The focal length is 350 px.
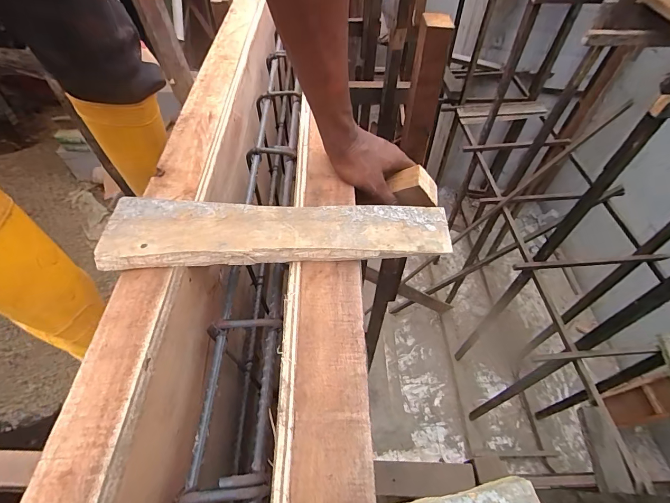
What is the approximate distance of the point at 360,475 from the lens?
242 millimetres

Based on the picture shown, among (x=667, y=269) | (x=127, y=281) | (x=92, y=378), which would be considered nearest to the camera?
(x=92, y=378)

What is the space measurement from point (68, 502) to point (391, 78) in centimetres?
128.7

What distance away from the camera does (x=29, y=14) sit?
0.369 meters

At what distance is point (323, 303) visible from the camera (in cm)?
32.3

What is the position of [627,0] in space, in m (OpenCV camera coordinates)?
(1.324, -1.133, 1.565)

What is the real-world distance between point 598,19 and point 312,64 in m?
2.116

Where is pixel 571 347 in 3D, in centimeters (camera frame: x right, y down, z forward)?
(124.2, 50.4, 181.9)

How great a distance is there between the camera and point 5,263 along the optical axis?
1.339 feet

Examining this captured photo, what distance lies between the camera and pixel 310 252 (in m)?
0.343

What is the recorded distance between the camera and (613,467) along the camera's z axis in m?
1.432

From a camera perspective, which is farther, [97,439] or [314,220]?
[314,220]

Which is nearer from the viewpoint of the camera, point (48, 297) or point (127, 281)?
point (127, 281)

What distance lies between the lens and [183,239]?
343mm

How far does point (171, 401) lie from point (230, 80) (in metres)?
0.479

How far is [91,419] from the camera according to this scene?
265mm

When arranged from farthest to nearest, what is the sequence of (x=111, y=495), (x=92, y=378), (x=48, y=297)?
1. (x=48, y=297)
2. (x=92, y=378)
3. (x=111, y=495)

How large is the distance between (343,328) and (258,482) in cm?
13.8

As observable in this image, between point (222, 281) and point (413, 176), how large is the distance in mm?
276

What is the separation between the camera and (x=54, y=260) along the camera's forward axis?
453 mm

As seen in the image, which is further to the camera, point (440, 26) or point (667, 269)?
point (667, 269)

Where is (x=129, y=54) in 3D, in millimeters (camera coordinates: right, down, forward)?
(-267, -256, 451)

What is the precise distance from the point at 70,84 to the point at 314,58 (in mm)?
369
